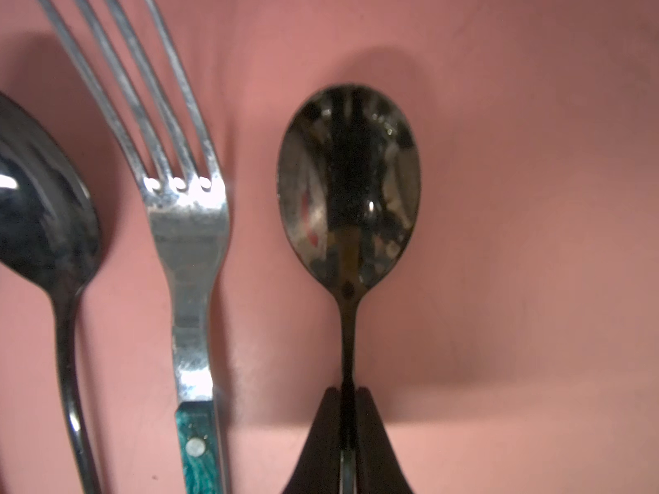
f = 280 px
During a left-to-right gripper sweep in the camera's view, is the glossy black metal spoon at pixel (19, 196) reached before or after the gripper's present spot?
before

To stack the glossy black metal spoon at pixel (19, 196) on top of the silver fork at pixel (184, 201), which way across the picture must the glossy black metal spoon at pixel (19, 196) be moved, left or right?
right

